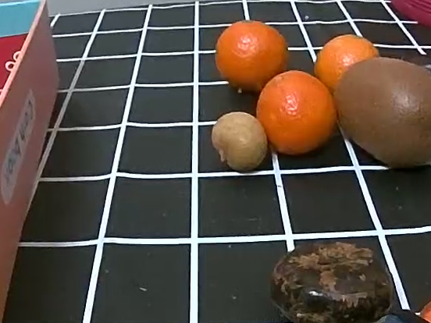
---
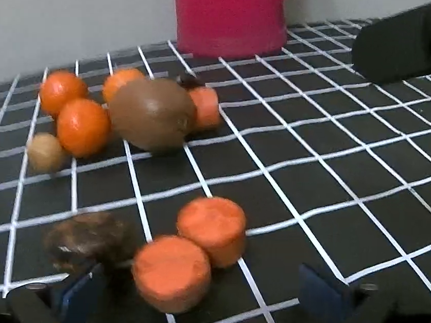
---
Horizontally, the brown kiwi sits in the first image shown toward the right.
